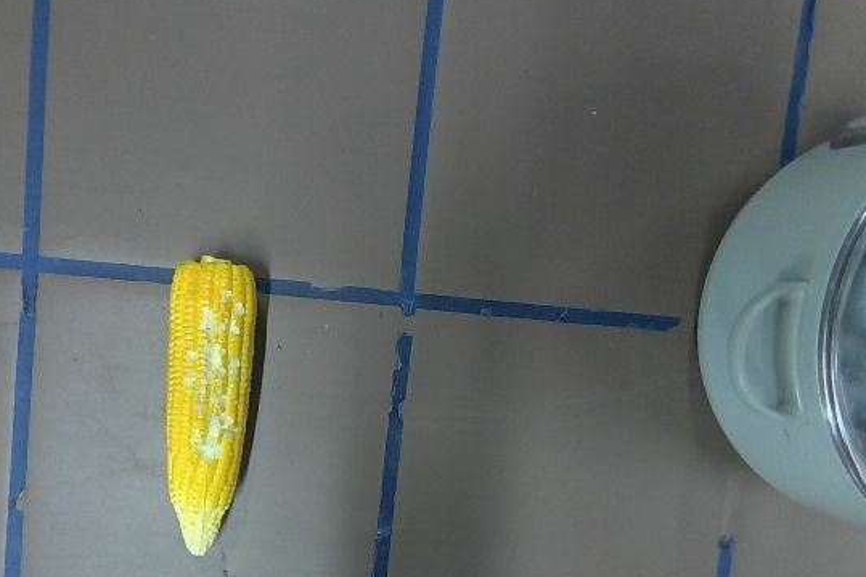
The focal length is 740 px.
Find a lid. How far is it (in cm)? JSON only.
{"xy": [842, 343], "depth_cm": 37.0}
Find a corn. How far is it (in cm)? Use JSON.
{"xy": [214, 290], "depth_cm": 44.2}
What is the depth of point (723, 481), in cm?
51.0
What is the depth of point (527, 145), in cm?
47.6
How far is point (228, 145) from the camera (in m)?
0.47
